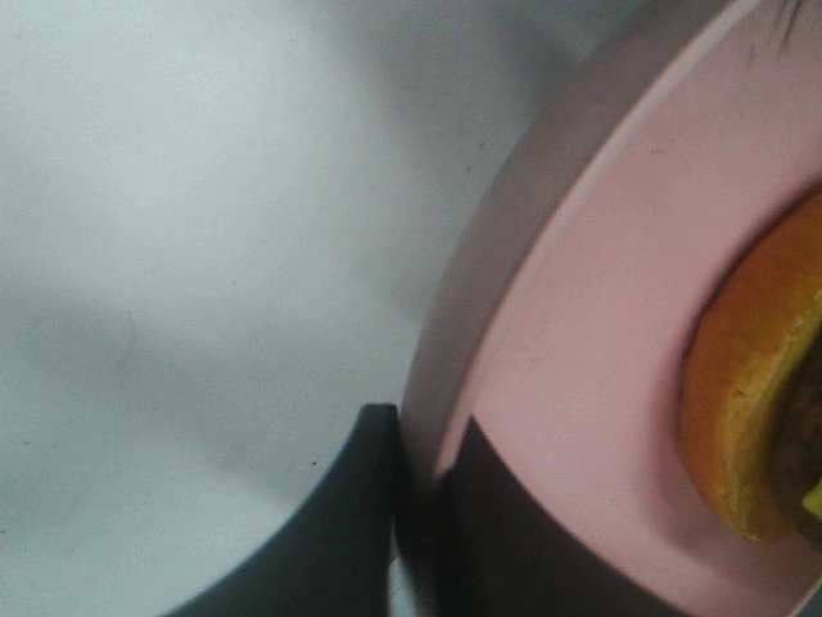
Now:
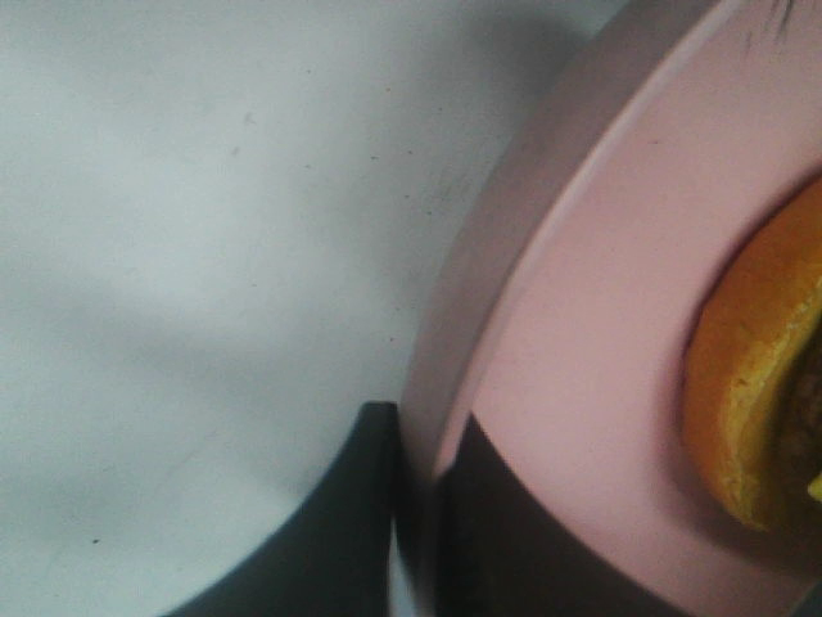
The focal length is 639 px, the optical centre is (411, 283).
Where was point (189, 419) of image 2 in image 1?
[394, 379]
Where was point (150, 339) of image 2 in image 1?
[386, 311]
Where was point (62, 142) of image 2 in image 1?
[373, 157]
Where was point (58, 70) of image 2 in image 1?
[385, 107]
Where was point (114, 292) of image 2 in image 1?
[375, 271]
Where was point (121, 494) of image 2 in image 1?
[338, 432]
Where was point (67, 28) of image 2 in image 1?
[397, 79]
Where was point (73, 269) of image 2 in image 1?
[355, 250]
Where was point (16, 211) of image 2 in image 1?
[334, 203]
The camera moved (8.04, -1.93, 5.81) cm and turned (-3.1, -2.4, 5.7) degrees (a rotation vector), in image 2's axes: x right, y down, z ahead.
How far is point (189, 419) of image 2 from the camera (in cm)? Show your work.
Match in image 1: (394, 379)
Lens distortion: small
Without the rotation = (394, 379) rotated by (3.1, 2.4, -5.7) degrees = (429, 344)
Parallax in x = 429 - 189 = 240 px
Pixels from centre = 429 - 411 = 18 px
Depth = (focal length * move right - pixels from centre * move ahead) / parallax = (639 * 8.04 - 18 * 5.81) / 240 = (5137.56 - 104.58) / 240 = 5032.98 / 240 = 21.0 cm
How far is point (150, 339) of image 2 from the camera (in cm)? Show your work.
Match in image 1: (386, 311)
Lens distortion: small
Without the rotation = (386, 311) rotated by (3.1, 2.4, -5.7) degrees = (414, 277)
Parallax in x = 414 - 150 = 264 px
Pixels from centre = 414 - 411 = 3 px
Depth = (focal length * move right - pixels from centre * move ahead) / parallax = (639 * 8.04 - 3 * 5.81) / 264 = (5137.56 - 17.43) / 264 = 5120.13 / 264 = 19.4 cm
